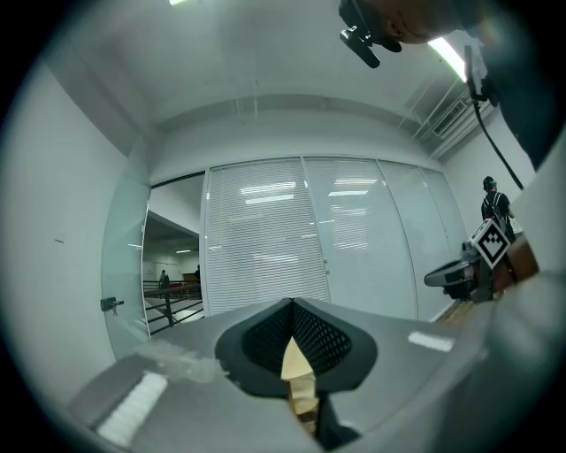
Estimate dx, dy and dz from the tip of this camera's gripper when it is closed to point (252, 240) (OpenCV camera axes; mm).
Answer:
(-303, 59, 1070)

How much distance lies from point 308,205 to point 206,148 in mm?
1483

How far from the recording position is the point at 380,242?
1.253 metres

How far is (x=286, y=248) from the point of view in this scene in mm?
1182

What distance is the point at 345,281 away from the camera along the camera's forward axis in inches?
44.26

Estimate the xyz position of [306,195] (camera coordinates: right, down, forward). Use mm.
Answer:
(218, -337, 1343)

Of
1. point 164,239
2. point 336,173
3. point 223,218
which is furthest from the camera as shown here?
point 164,239

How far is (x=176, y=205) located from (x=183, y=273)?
3262mm

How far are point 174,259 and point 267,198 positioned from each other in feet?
16.674

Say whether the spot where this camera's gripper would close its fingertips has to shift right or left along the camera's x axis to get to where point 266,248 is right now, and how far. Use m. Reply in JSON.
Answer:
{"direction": "left", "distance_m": 0.173}

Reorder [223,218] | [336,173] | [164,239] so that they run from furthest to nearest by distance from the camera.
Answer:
[164,239] → [336,173] → [223,218]

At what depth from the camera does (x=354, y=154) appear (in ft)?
5.080

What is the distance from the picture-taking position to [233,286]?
105.6 centimetres

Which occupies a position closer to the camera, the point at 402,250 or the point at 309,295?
the point at 309,295

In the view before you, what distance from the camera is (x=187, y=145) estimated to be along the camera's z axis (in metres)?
1.430

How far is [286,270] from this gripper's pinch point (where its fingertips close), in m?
1.066

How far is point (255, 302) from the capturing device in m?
1.031

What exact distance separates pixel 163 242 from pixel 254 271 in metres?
5.550

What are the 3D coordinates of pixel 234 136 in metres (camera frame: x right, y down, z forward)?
(-0.660, -1.195, 1.490)

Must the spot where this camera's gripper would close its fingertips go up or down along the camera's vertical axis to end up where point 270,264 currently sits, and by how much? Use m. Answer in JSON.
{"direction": "down", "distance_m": 0.271}

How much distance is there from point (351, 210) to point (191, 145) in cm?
219.7

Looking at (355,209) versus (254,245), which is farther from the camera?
(355,209)

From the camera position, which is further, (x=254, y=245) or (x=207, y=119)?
(x=207, y=119)

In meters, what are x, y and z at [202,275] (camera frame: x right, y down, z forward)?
(-0.739, 0.426, 1.040)

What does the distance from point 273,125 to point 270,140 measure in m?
0.335

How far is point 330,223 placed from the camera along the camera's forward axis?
1.271m

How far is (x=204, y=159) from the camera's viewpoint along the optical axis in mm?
1372
